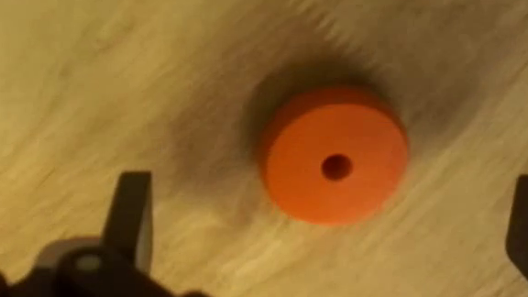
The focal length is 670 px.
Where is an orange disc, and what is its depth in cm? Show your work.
Location: (334, 149)
Opposite edges: (259, 156), (408, 156)
Size in pixels = 408 - 259 = 149 px
Physical size ≈ 3.6 cm
Distance = focal length * physical size / size in pixels = 670 * 3.6 / 149 = 16.2 cm
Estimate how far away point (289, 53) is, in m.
0.16
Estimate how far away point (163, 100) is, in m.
0.17
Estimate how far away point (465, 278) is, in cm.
19.5
